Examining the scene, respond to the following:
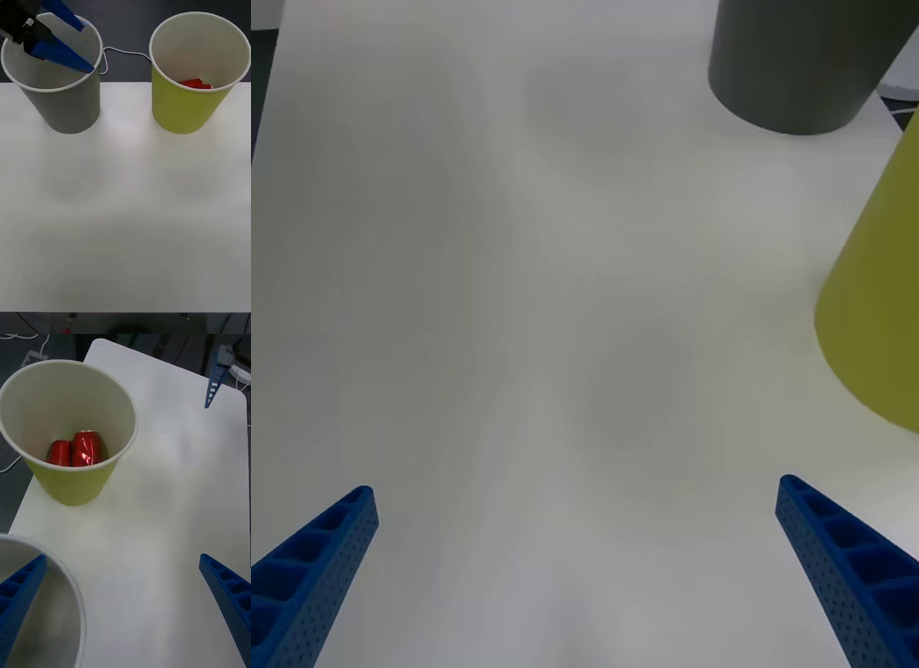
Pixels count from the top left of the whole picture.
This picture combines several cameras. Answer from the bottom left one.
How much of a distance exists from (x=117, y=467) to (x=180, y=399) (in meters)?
0.378

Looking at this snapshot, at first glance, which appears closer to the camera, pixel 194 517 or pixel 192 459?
pixel 194 517

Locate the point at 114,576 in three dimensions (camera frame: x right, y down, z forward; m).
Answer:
(-0.024, 0.169, 0.464)

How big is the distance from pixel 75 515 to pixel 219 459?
48.7 centimetres

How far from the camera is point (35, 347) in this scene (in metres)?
1.694

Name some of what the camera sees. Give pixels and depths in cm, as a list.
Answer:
- can [85, 449]: 43.3 cm

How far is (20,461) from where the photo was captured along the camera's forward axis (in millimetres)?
1324

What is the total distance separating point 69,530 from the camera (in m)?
0.478

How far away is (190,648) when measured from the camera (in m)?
0.446

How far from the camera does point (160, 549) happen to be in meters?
0.511

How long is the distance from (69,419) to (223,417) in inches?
22.41

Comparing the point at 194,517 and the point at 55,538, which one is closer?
the point at 55,538

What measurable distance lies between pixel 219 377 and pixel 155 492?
0.292 m

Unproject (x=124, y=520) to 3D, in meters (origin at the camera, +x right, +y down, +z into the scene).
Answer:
(0.000, 0.048, 0.515)

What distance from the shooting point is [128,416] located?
353 mm

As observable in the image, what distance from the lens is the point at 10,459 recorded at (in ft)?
4.313

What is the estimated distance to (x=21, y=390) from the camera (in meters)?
0.333

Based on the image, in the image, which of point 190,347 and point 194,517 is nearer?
point 194,517
